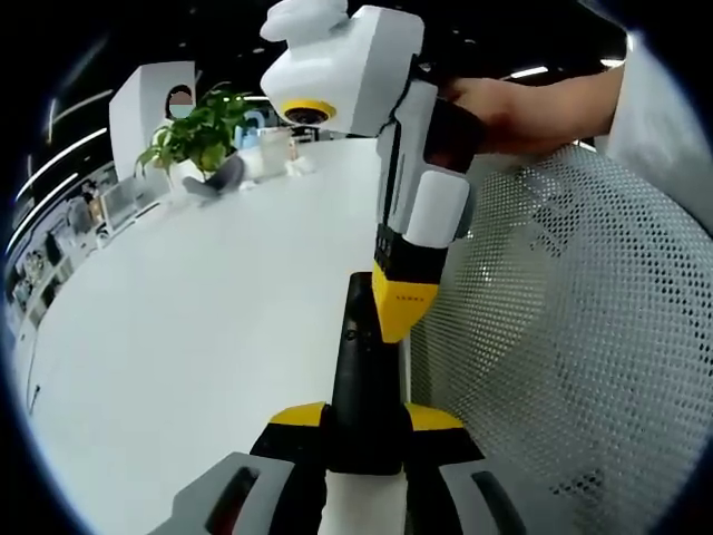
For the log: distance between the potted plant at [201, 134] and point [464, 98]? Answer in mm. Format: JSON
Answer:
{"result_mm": 630}
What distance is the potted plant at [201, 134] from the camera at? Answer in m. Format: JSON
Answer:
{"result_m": 0.383}
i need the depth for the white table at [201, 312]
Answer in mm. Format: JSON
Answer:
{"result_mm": 181}
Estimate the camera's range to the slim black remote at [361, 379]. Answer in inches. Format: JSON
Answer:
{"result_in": 4.4}
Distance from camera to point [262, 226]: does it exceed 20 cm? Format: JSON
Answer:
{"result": true}
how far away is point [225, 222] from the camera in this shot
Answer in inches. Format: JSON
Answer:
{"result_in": 13.1}
